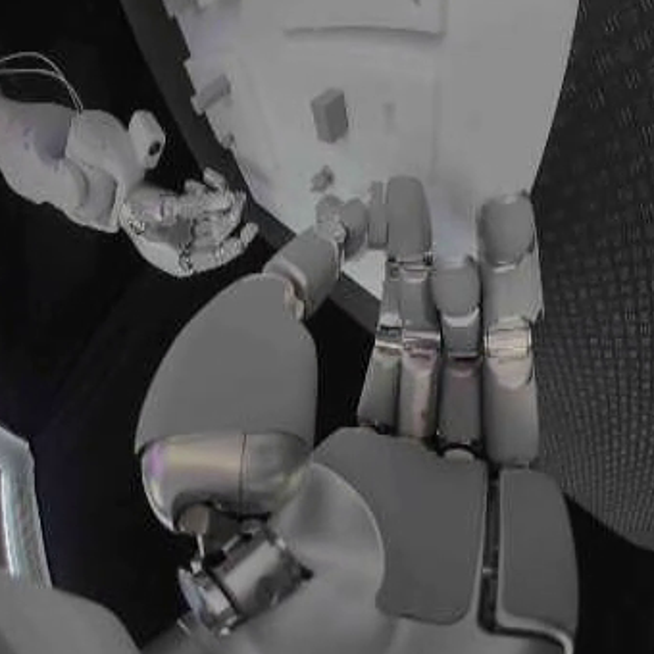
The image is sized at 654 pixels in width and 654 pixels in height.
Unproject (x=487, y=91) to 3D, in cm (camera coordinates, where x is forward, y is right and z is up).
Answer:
(7.3, 6.5, 7.5)

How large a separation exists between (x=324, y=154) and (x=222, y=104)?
150 mm

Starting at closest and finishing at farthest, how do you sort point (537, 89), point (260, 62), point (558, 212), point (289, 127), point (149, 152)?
point (537, 89)
point (558, 212)
point (260, 62)
point (289, 127)
point (149, 152)

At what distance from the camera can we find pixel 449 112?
91 millimetres

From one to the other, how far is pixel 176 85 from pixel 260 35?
362 millimetres

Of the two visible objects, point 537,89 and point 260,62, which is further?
point 260,62

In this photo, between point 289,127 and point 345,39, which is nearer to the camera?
point 345,39

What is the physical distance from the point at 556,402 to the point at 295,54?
0.975 feet

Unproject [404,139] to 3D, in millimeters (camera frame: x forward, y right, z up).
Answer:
(113, 39, 76)

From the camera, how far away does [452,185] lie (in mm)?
119

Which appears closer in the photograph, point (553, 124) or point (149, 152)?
point (553, 124)

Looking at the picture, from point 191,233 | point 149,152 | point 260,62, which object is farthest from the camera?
point 191,233

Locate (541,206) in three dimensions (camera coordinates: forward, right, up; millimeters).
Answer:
(90, 102, 43)

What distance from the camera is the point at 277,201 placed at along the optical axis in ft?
1.028

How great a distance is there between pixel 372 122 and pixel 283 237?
33.0cm

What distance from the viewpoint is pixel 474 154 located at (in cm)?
9.8

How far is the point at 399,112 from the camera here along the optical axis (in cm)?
10.3

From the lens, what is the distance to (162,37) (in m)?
0.254

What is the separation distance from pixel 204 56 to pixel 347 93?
0.669 ft

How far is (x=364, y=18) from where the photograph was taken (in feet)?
0.257

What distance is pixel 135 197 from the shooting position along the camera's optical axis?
0.758ft

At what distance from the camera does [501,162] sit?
90 mm

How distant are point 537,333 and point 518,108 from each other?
12.3 cm
